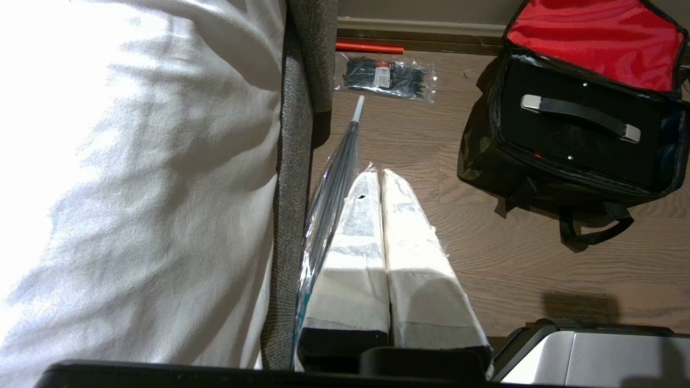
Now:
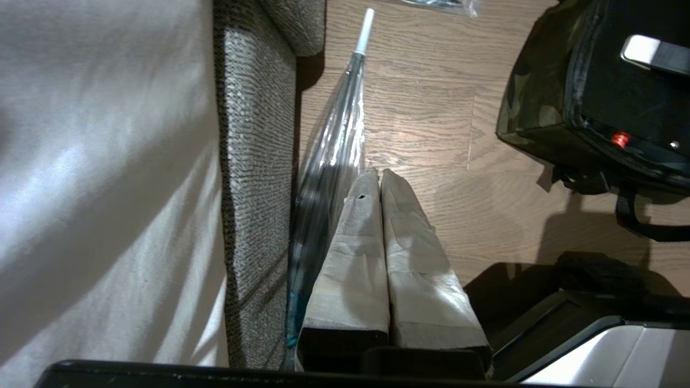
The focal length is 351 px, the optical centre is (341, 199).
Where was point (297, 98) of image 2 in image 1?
[311, 150]
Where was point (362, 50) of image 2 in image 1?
[357, 119]
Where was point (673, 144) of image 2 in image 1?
[569, 157]
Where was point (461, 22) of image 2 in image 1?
[423, 106]
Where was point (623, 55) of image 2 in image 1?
[522, 106]
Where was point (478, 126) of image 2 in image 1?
[444, 171]
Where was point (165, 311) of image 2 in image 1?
[260, 132]
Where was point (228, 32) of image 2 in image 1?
[288, 56]
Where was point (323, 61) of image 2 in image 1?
[329, 129]
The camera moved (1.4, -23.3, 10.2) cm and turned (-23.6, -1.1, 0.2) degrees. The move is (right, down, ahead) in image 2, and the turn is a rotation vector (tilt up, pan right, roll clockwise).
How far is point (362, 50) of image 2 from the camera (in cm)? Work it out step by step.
Same point in image 1: (357, 119)
Lens distortion: small
With the camera's turn undone = (357, 119) rotated by (23.6, 1.1, -0.2) degrees = (367, -60)
Parallax in y = -60 - 50 = -110 px
Pixels from centre = -60 - 199 = -259 px
Depth = (focal length × move down - pixels from centre × move ahead) / parallax = (351 × (-23.3) - (-259) × 10.2) / (-110) = (-8178.3 - (-2641.8)) / (-110) = -5536.5 / (-110) = 50.3 cm
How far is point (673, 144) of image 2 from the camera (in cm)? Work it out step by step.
Same point in image 1: (569, 157)
Lens distortion: small
With the camera's turn undone = (569, 157) rotated by (23.6, 1.1, -0.2) degrees = (614, -10)
Parallax in y = -10 - 144 = -154 px
Pixels from centre = -10 - 199 = -209 px
Depth = (focal length × move down - pixels from centre × move ahead) / parallax = (351 × (-23.3) - (-209) × 10.2) / (-154) = (-8178.3 - (-2131.8)) / (-154) = -6046.5 / (-154) = 39.3 cm
